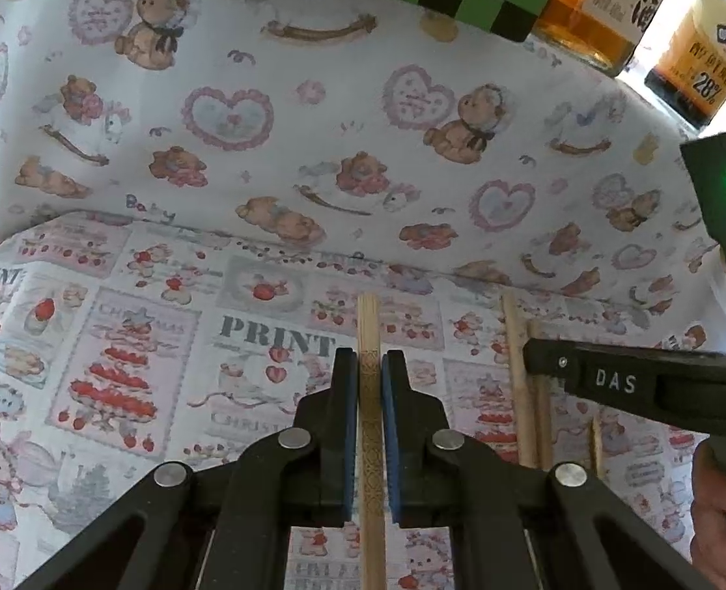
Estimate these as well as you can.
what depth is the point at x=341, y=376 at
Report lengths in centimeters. 10.8 centimeters
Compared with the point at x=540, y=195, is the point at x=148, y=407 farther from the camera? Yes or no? No
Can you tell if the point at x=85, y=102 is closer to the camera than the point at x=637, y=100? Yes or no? Yes
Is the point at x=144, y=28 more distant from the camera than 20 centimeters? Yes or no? No
